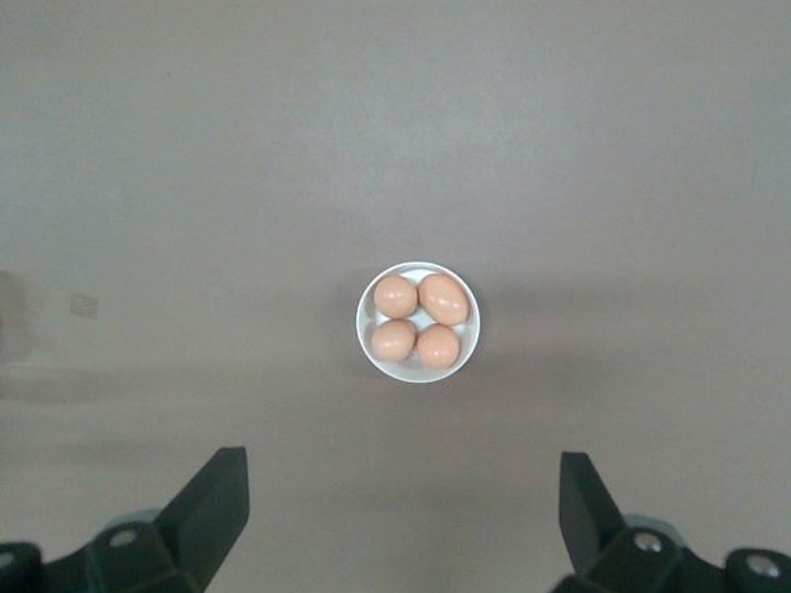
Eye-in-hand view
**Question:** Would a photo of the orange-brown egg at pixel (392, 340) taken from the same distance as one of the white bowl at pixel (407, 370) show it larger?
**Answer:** no

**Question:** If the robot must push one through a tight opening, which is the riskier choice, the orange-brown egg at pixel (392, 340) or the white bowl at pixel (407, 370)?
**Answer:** the white bowl

